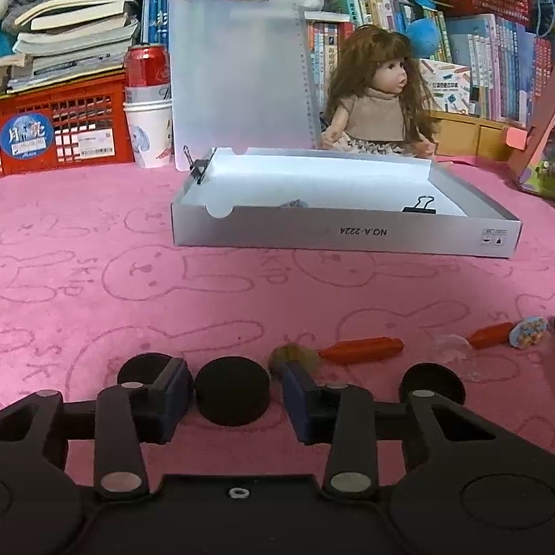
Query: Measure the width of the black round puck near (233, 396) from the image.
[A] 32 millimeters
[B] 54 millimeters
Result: [A]
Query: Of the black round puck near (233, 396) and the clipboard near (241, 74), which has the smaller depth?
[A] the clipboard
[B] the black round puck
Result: [B]
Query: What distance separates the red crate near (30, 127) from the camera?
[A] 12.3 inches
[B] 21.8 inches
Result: [B]
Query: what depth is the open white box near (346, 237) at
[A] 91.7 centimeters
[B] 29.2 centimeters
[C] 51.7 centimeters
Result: [B]
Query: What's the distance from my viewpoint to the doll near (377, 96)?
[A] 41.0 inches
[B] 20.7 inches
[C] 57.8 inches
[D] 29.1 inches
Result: [B]
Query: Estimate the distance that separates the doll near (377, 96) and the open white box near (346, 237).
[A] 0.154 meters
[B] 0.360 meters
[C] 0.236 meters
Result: [B]
